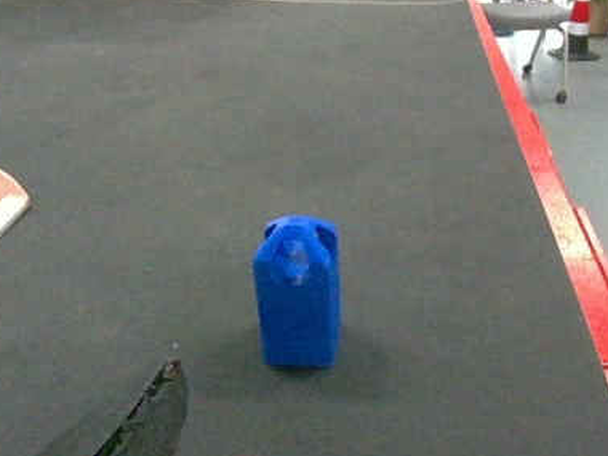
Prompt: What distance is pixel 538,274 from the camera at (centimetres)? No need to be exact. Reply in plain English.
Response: From the lens, pixel 538,274 is about 49cm away.

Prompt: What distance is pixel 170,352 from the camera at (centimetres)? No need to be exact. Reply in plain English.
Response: From the lens, pixel 170,352 is about 44cm away.

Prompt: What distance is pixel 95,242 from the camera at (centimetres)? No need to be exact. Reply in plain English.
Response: From the lens, pixel 95,242 is about 57cm away.

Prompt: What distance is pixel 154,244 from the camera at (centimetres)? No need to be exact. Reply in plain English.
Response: From the lens, pixel 154,244 is about 57cm away.

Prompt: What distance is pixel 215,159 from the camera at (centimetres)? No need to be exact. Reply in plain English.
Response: From the lens, pixel 215,159 is about 73cm away.

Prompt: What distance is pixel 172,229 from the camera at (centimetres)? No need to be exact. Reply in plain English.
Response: From the lens, pixel 172,229 is about 59cm away.

